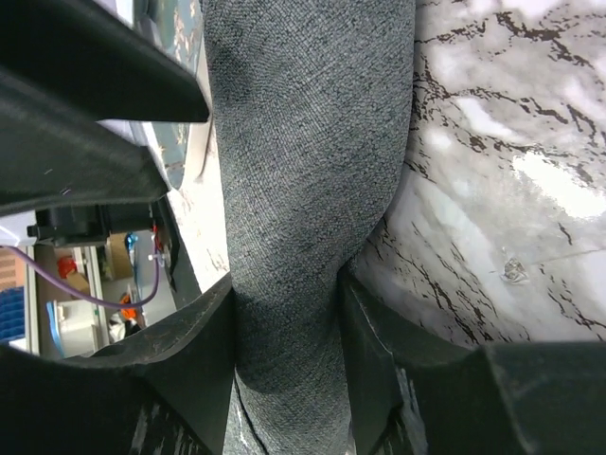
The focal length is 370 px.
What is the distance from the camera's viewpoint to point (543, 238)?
0.085 m

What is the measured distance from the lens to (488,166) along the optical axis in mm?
94

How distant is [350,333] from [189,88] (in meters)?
0.084

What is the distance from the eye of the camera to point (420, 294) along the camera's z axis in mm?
120

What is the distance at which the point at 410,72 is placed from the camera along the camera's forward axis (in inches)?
4.01

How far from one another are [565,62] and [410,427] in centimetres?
7.7

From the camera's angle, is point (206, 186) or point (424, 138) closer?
point (424, 138)

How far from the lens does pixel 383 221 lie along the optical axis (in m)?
0.130

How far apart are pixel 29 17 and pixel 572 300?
0.142m

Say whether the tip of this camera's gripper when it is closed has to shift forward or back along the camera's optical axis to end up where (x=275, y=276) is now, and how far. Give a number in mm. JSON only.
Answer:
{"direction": "back", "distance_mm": 34}

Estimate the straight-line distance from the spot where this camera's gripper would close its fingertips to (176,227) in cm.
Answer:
33.8

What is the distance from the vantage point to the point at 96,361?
6.0 cm

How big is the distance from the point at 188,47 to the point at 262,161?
0.215m

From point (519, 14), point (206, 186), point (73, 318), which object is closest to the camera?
point (519, 14)

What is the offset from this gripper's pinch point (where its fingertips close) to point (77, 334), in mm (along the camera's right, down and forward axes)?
(-1253, 557, 1879)

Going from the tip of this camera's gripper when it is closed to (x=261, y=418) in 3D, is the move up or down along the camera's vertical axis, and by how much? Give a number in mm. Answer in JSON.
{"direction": "down", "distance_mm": 49}

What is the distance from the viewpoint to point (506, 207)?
9.1 centimetres

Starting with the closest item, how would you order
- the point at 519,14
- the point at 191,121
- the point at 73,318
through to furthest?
1. the point at 519,14
2. the point at 191,121
3. the point at 73,318

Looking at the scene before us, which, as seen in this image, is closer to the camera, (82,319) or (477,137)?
(477,137)

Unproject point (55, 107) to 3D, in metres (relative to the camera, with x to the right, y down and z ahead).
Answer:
(-0.049, -0.024, 0.072)

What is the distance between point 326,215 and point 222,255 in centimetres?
20.0

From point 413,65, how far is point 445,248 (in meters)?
0.055

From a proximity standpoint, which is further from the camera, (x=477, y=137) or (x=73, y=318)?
(x=73, y=318)

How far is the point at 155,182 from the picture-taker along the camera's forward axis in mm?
83

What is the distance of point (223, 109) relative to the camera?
0.349ft

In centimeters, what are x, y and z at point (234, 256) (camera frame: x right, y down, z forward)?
(-2.3, 0.9, 12.2)

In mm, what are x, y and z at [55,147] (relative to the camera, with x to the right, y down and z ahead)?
(-51, -17, 75)
